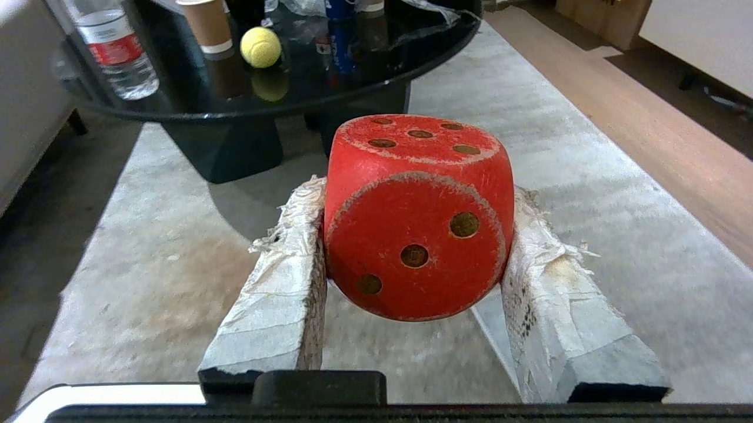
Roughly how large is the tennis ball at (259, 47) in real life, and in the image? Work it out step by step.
Physical size ≈ 6.5 cm
Edges: (246, 61), (274, 33)
Apparent size = √((274 − 246)² + (61 − 33)²) = 40 px
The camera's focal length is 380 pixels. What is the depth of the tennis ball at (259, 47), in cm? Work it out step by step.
Distance from the camera = focal length × physical size ÷ apparent size = 380 × 6.5 ÷ 40 = 61.8 cm
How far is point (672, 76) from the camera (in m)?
1.37
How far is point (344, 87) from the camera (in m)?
0.59
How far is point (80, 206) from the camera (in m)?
1.08
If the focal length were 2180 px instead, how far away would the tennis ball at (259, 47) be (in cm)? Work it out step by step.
Distance from the camera = focal length × physical size ÷ apparent size = 2180 × 6.5 ÷ 40 = 354.2 cm
